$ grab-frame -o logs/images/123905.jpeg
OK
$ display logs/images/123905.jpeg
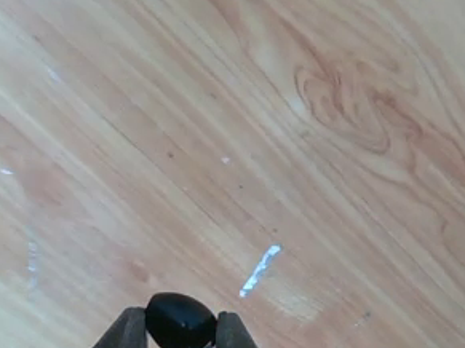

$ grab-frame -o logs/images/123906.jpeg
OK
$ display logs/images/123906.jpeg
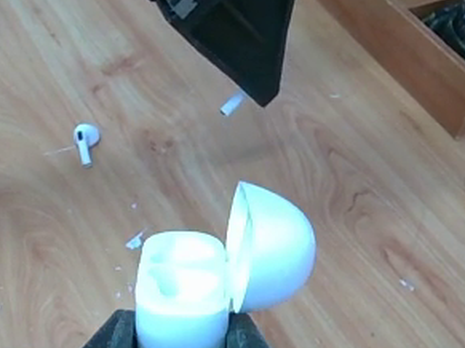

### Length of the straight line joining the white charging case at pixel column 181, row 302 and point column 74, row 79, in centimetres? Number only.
37.1

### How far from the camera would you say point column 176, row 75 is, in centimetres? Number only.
47.4

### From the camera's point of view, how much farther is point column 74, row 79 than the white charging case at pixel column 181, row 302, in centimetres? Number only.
34.2

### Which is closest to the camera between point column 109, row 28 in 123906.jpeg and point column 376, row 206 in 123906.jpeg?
point column 376, row 206 in 123906.jpeg

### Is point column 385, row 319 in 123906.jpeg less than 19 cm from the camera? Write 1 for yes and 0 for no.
0

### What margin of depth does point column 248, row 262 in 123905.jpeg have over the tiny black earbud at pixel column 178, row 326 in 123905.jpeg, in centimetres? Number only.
11.1

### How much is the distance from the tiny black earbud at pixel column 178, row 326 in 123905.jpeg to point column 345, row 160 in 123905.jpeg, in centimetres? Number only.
12.3

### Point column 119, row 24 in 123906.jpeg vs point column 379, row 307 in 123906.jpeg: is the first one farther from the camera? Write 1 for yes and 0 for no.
1

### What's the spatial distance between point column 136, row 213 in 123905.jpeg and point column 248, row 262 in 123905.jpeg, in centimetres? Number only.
4.9

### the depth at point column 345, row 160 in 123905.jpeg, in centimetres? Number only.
24.0

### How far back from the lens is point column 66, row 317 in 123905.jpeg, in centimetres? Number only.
24.8

